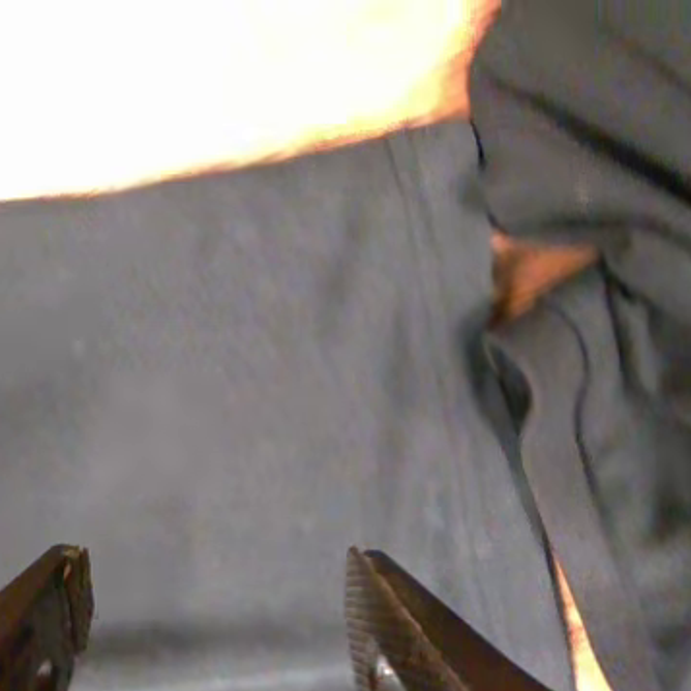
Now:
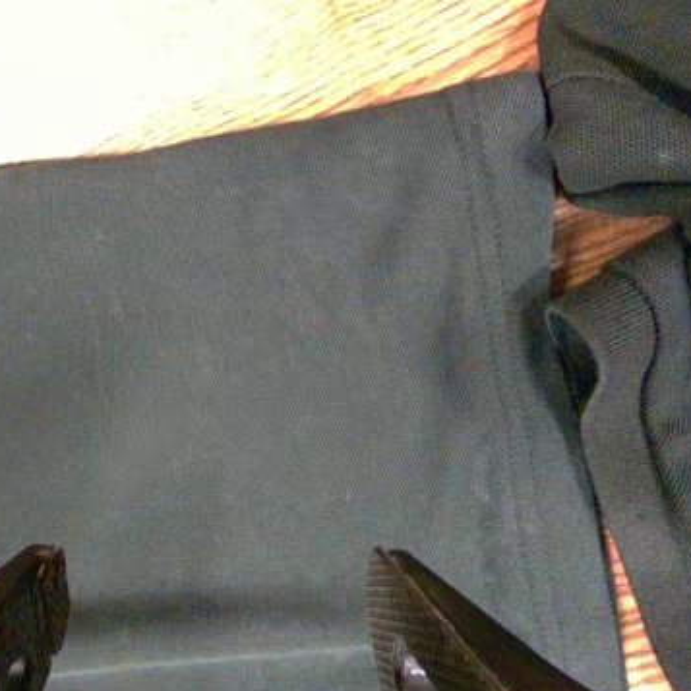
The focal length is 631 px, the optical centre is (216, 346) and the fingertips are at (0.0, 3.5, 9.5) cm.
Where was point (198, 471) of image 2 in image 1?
[163, 504]
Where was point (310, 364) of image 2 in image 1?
[270, 395]
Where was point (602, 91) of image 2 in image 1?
[528, 137]
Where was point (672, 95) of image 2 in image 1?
[590, 140]
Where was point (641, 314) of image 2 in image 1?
[571, 343]
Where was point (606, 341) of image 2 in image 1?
[541, 368]
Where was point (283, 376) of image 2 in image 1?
[245, 407]
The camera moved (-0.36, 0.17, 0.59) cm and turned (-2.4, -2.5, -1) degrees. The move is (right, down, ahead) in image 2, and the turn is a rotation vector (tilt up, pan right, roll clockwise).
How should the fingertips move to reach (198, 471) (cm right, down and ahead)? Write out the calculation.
Match in image 1: (163, 504)
Lens distortion: small, but there's too little parallax to triangulate reliably
Estimated depth ≈ 18.9 cm
Right of the camera = (x − centre x) × depth / focal length = (198 − 216) × 18.9 / 631 = -0.5 cm
Down from the camera = (y − centre y) × depth / focal length = (471 − 346) × 18.9 / 631 = 3.7 cm
Offset = (right, down, depth) − fingertips = (-0.5, 3.7, 18.9) − (0.0, 3.5, 9.5) = (-0.5, 0.2, 9.4) cm
Would closing now pinch that exact spot? no
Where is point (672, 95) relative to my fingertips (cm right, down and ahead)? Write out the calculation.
Match in image 1: (590, 140)
Lens distortion: small
With the camera's turn undone = (590, 140) rotated by (2.4, 2.5, 1) degrees = (638, 111)
Parallax in x = 638 − 672 = -34 px
Pixels from centre = 638 − 216 = 422 px
Depth = (focal length × move right − pixels from centre × move ahead) / parallax = (631 × (-0.36) − 422 × 0.59) / (-34) = (-227.16 − 248.98) / (-34) = -476.14 / (-34) = 14.0 cm
Right of the camera ≈ 10.3 cm
Down from the camera ≈ -5.6 cm
Offset = (right, down, depth) − fingertips = (10.3, -5.6, 14.0) − (0.0, 3.5, 9.5) = (10.3, -9.1, 4.5) cm
Would closing now pinch that exact spot? no
